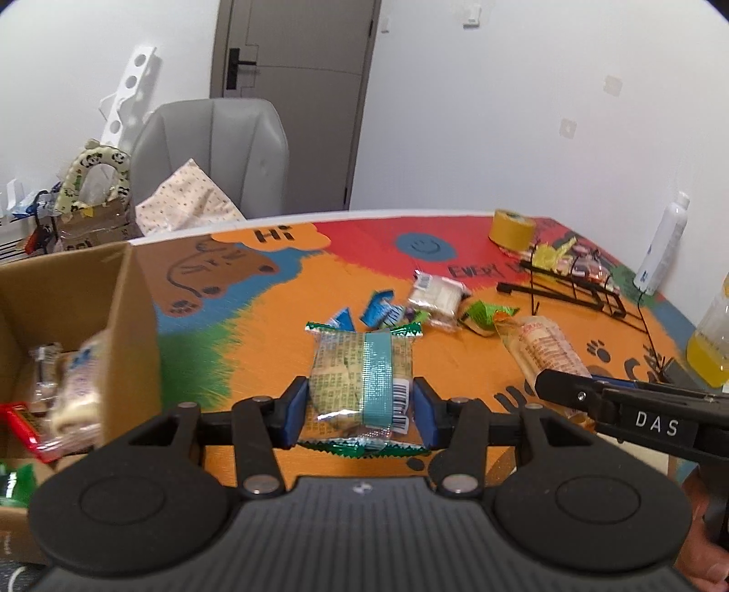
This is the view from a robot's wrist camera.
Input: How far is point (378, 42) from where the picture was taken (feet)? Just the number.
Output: 4.9
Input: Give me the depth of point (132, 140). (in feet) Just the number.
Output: 4.2
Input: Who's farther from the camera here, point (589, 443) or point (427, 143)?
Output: point (427, 143)
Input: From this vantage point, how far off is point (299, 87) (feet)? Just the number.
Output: 5.1
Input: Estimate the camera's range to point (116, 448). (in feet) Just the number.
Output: 0.2
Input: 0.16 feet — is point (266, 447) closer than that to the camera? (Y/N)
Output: N
